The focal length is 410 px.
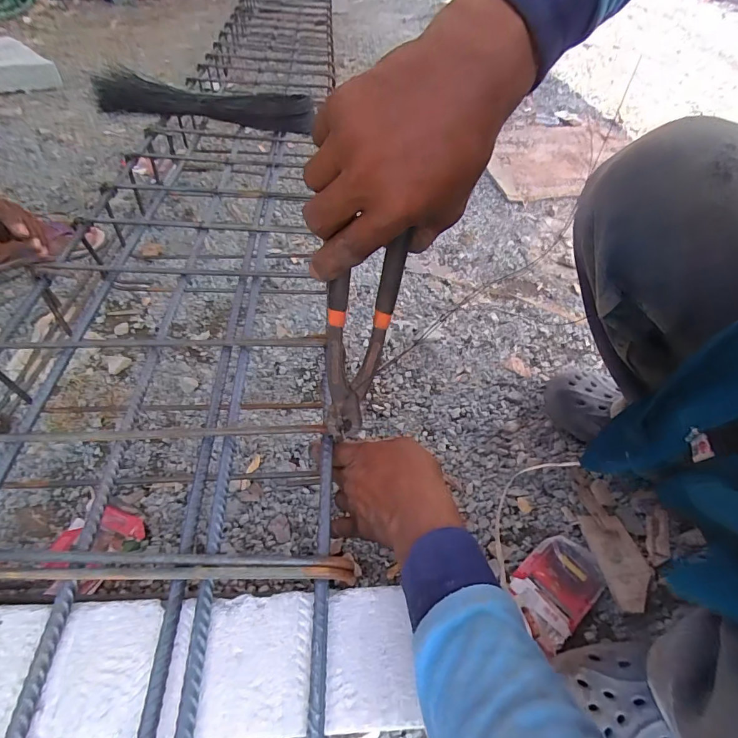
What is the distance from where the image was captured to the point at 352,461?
0.338 meters

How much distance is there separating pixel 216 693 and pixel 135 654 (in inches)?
2.22

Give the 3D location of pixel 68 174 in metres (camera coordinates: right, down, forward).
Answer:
(-0.743, -0.482, 1.007)

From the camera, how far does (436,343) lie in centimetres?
67.7

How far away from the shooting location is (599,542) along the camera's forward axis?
0.485m

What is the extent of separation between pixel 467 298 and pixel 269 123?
50.7cm

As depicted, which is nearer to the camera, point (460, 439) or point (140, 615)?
point (140, 615)

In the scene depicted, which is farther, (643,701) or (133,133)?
(133,133)

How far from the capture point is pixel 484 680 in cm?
17.6

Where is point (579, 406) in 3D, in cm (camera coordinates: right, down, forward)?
(28.4, 5.1, 54.7)

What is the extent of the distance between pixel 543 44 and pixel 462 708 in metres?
0.309

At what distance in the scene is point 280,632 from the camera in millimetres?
260

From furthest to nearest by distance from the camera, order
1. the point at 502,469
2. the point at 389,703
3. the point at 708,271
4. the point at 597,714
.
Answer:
1. the point at 502,469
2. the point at 597,714
3. the point at 708,271
4. the point at 389,703

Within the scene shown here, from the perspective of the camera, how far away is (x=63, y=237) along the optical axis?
75.8 centimetres

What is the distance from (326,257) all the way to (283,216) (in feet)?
2.403

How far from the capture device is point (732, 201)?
26.1 centimetres

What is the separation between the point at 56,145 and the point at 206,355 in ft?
3.095

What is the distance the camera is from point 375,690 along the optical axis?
24.3 cm

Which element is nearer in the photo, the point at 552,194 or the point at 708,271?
the point at 708,271

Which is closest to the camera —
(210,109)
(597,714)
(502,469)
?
(597,714)

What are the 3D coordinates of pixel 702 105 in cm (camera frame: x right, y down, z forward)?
(119.6, -94.5, 146.0)

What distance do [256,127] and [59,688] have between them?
0.852 m

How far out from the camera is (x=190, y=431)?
1.093 ft
